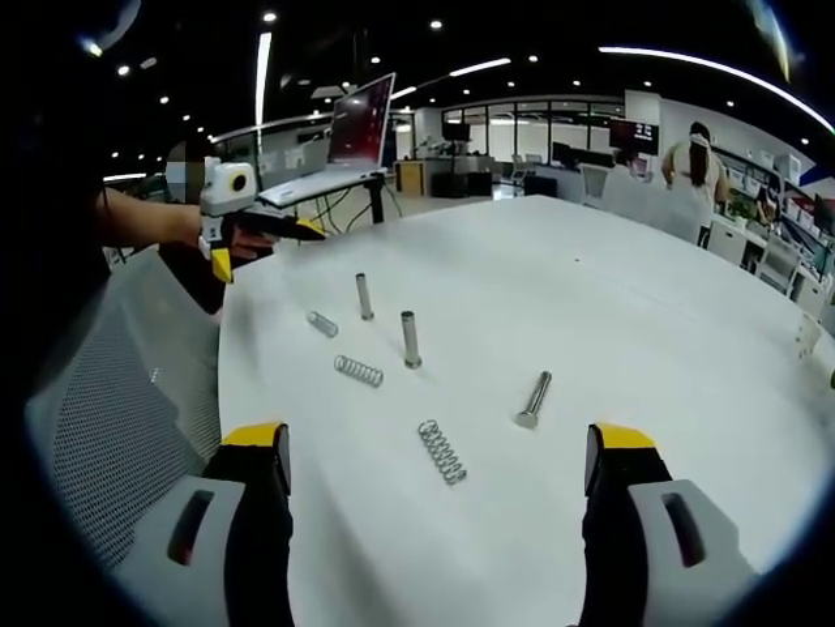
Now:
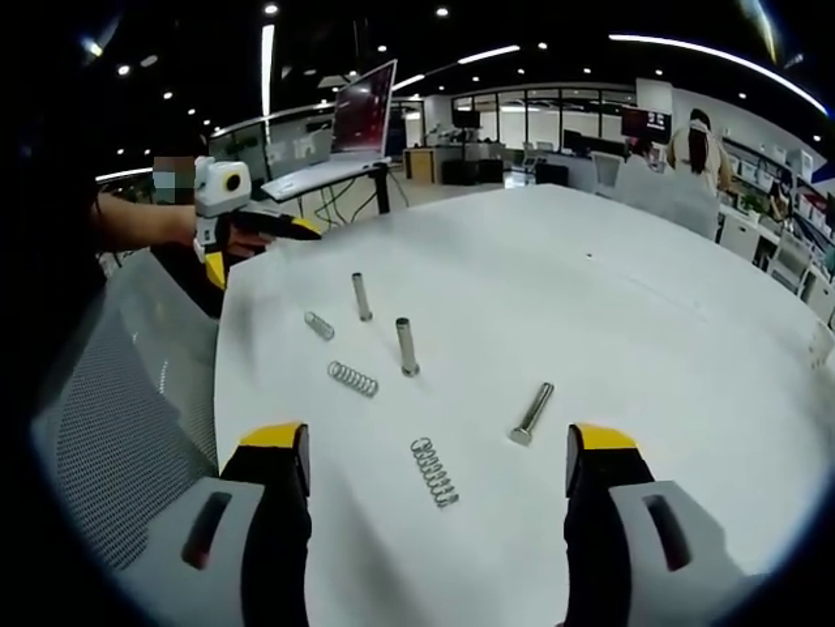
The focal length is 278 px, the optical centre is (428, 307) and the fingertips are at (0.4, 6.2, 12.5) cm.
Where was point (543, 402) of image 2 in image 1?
[543, 389]
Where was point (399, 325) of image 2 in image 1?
[405, 318]
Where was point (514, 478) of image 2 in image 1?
[520, 458]
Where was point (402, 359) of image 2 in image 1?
[405, 352]
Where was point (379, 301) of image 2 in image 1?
[378, 302]
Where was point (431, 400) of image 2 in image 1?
[434, 389]
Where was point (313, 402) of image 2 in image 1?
[318, 394]
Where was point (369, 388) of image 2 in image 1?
[375, 379]
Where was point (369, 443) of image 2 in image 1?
[376, 429]
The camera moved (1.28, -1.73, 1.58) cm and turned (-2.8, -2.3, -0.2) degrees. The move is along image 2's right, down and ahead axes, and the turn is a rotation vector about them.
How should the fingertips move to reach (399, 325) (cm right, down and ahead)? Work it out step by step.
In image 1: (405, 318)
Lens distortion: small
Corrected for the turn = (405, 318) rotated by (2.8, 2.3, 0.2) degrees = (416, 304)
Shift in y = 304 − 325 = -21 px
Pixels from centre = 304 − 307 = -3 px
Depth = (focal length × move down − pixels from centre × move ahead) ÷ shift = (278 × (-1.73) − (-3) × 1.58) ÷ (-21) = (-480.94 − (-4.74)) ÷ (-21) = -476.2 ÷ (-21) = 22.7 cm
Right of the camera = (x − centre x) × depth ÷ focal length = (399 − 428) × 22.7 ÷ 278 = -2.4 cm
Down from the camera = (y − centre y) × depth ÷ focal length = (325 − 307) × 22.7 ÷ 278 = 1.5 cm
Offset = (right, down, depth) − fingertips = (-2.4, 1.5, 22.7) − (0.4, 6.2, 12.5) = (-2.8, -4.7, 10.2) cm
Between the fingers? no
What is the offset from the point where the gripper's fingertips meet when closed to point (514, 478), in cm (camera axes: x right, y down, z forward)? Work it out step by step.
In image 1: (520, 458)
Lens distortion: too large to triangulate
Depth by eye ≈ 15.7 cm
Right of the camera ≈ 5.8 cm
Down from the camera ≈ 11.7 cm
Offset = (right, down, depth) − fingertips = (5.8, 11.7, 15.7) − (0.4, 6.2, 12.5) = (5.4, 5.5, 3.2) cm
Between the fingers? no
